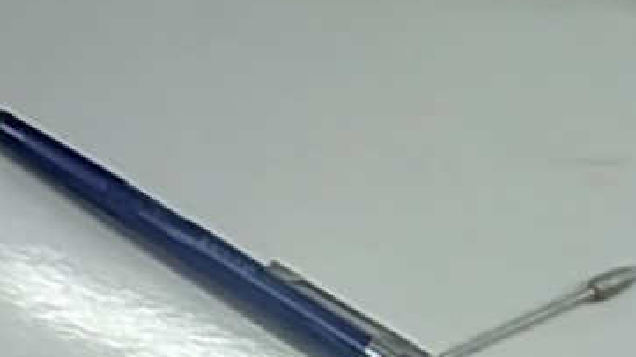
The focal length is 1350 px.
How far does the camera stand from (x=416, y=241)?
28.7cm

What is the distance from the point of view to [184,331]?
26.8 centimetres

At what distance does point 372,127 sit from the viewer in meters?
0.297

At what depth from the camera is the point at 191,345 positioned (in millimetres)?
267

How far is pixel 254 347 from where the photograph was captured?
0.267 m

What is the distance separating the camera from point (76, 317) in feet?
0.884

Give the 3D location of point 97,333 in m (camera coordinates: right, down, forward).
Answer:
(-0.044, 0.031, 0.268)

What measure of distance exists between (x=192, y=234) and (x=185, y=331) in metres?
0.019

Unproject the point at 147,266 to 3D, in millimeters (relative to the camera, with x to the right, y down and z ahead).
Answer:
(-34, 18, 272)

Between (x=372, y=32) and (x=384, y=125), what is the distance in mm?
21

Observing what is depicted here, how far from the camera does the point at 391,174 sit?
292 millimetres

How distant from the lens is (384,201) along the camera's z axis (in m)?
0.291

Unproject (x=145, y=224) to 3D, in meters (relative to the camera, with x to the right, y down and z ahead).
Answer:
(-0.035, 0.009, 0.272)

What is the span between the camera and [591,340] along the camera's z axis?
0.269m

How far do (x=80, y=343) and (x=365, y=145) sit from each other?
7.5 cm
